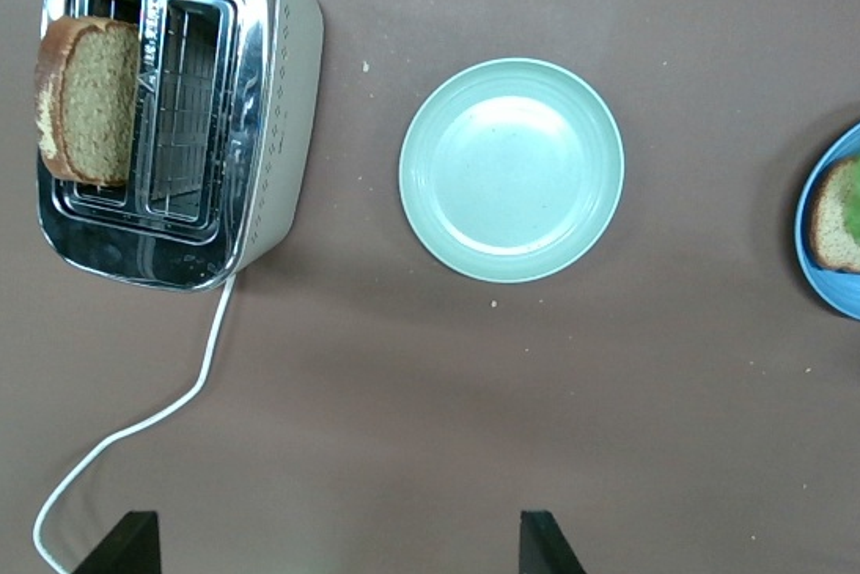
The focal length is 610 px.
Question: If the gripper must move toward the toaster, should it shift right or left in this view?
Answer: left

Question: Would turning the camera to the left make the toaster drift toward the edge of the frame?
Answer: no

